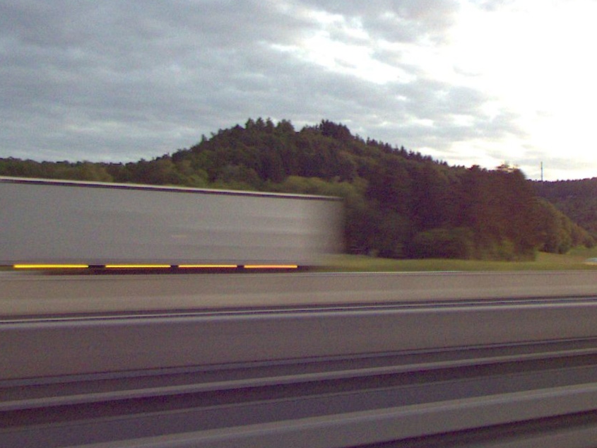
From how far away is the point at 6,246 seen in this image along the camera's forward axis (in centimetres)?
2465

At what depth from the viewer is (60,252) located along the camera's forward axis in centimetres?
2531

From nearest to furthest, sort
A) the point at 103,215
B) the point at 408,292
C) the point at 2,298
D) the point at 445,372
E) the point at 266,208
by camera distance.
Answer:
the point at 445,372
the point at 2,298
the point at 408,292
the point at 103,215
the point at 266,208

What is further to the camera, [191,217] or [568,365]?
[191,217]

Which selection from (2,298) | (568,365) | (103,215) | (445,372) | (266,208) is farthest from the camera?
(266,208)

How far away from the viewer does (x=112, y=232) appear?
85.8ft

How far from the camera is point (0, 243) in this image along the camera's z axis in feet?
80.6

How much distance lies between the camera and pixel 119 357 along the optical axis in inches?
104

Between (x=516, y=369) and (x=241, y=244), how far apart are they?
71.8ft

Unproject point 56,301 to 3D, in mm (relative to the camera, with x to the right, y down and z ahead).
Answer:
(-5773, 1795, 17238)

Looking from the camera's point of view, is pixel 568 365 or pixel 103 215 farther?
pixel 103 215

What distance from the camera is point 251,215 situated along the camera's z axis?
93.6 ft

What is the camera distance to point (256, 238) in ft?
93.8

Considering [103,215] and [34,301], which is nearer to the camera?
[34,301]

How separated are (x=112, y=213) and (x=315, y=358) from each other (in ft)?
79.0

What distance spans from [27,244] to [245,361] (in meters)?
23.8

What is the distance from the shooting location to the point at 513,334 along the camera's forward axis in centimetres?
355

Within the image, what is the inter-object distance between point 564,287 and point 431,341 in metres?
23.0

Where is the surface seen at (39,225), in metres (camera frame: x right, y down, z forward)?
(-8.96, 0.05, 25.09)

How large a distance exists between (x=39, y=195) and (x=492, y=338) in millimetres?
23875

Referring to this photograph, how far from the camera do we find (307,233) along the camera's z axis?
2956cm

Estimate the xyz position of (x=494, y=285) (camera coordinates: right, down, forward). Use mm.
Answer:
(6687, 2019, 23119)

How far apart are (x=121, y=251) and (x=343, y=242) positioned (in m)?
9.36
